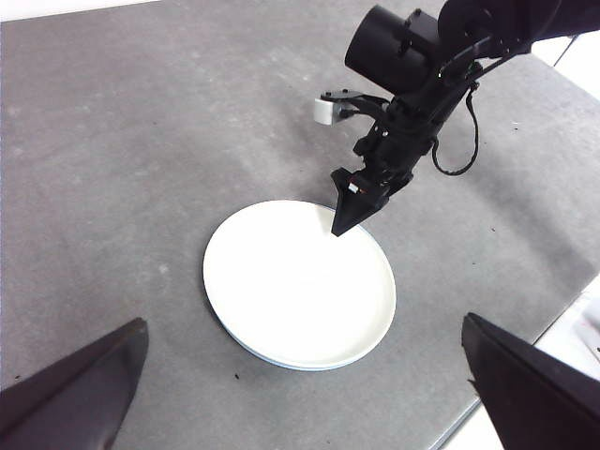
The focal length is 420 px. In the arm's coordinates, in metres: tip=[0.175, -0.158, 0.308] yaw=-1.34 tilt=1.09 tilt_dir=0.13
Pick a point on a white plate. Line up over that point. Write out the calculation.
White plate: at (292, 290)
Where the gripper would land: below the picture
Error right in the picture: about 0.032 m
Error up in the picture: about 0.188 m
Picture right, in the arm's axes = (cos(yaw), sin(yaw)) = (cos(-1.34), sin(-1.34)) = (0.229, -0.973)
Picture up, in the arm's axes = (-sin(yaw), cos(yaw)) = (0.973, 0.229)
Move = error right * picture right + error up * picture up = 0.032 * (0.229, -0.973) + 0.188 * (0.973, 0.229) = (0.190, 0.012) m
Goal = tip + move = (0.175, -0.158) + (0.190, 0.012) = (0.365, -0.146) m
Distance to move = sqrt(0.190^2 + 0.012^2) = 0.190 m
Lined up to begin with (within 0.02 m)? 0.190 >= 0.02, so no
